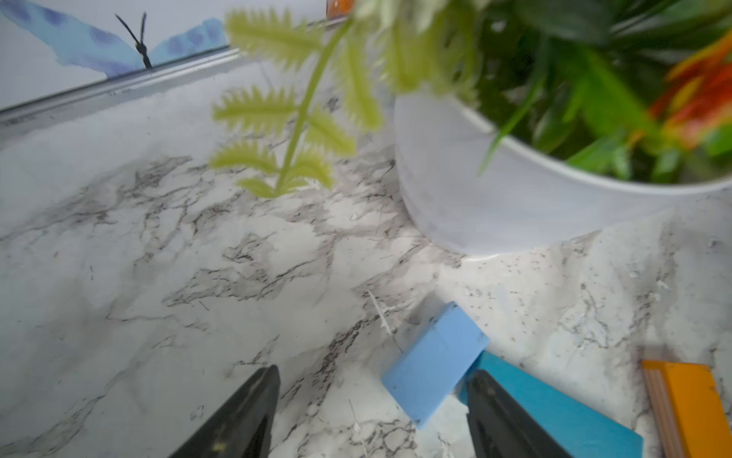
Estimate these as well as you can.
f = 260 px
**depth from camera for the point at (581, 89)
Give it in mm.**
70 millimetres

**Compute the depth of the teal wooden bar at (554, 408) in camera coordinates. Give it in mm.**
139 millimetres

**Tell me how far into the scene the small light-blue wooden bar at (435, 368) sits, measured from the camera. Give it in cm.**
14.2 centimetres

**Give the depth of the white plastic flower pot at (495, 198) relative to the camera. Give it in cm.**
8.8 centimetres

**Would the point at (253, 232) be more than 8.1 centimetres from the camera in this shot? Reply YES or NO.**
YES

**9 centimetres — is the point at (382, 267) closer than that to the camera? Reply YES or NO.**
NO

